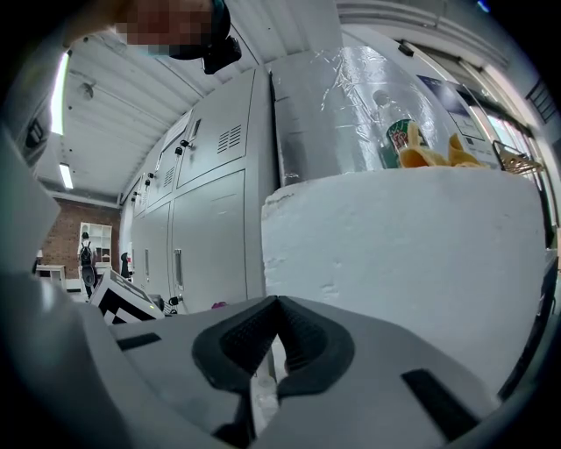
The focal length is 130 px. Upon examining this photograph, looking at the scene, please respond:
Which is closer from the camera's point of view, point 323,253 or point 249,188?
point 323,253

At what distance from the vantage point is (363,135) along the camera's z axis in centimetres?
21.1

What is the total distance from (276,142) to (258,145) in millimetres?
77

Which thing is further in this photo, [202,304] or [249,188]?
[202,304]

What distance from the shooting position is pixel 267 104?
279 mm

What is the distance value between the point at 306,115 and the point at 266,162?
0.168 metres

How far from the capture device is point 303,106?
263 mm

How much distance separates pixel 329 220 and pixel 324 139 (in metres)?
0.228

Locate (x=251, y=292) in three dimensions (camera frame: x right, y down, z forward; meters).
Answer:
(-0.049, 0.106, 0.201)

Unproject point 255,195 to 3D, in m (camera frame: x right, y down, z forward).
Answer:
(-0.042, -0.054, 0.215)

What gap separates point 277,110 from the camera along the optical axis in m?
0.287

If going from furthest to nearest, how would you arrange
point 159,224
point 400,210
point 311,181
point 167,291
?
point 159,224 > point 167,291 > point 311,181 > point 400,210

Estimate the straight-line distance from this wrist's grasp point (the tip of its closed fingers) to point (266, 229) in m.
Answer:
0.055

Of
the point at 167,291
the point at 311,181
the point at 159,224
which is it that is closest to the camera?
the point at 311,181

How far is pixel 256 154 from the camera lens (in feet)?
0.739

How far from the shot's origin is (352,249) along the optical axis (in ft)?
0.310

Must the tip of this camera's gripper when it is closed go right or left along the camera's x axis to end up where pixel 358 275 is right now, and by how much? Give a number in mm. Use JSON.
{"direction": "right", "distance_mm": 67}

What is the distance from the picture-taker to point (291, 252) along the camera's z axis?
113 millimetres

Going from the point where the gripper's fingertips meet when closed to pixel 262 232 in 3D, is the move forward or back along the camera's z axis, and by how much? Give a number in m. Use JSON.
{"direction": "forward", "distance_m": 0.019}

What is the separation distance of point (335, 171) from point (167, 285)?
1.721 feet

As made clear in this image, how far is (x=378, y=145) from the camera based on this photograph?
200 millimetres

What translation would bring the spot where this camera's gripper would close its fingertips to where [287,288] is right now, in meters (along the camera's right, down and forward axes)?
(0.012, 0.001, 0.004)

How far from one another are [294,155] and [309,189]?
18.8cm

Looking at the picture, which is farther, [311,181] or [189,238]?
[189,238]

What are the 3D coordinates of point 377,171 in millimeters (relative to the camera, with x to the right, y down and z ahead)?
(81, -47, 92)

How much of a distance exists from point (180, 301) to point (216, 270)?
18.6cm

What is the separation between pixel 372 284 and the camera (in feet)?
0.281
